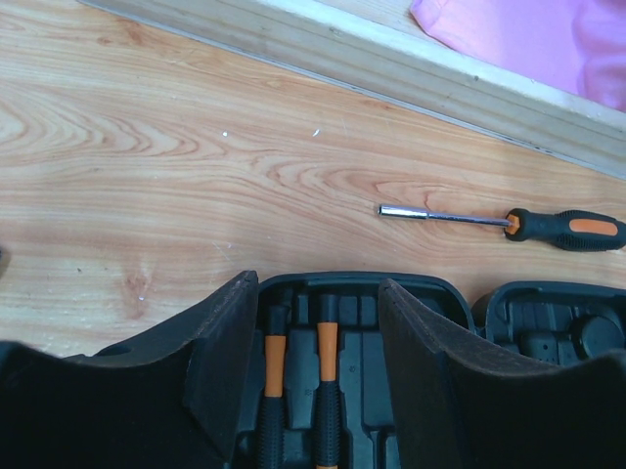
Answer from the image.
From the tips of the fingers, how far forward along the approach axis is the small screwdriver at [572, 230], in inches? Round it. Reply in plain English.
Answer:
The forward distance from the fingertips along the gripper's pointing direction to the small screwdriver at [572, 230] is 4 in.
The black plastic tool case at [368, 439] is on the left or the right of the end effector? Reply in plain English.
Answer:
Relative to the end effector, the black plastic tool case at [368, 439] falls on the right.
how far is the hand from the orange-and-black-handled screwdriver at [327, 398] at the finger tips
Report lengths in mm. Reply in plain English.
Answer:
Straight-line range from the fingertips to the orange-and-black-handled screwdriver at [327, 398]: 88 mm.
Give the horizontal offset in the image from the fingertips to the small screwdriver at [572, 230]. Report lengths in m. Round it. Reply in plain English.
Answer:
The sideways correction needed to align the end effector with the small screwdriver at [572, 230] is 0.18 m right.
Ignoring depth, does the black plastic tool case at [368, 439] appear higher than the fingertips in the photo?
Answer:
No.
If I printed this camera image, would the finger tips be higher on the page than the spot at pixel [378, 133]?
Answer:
No.
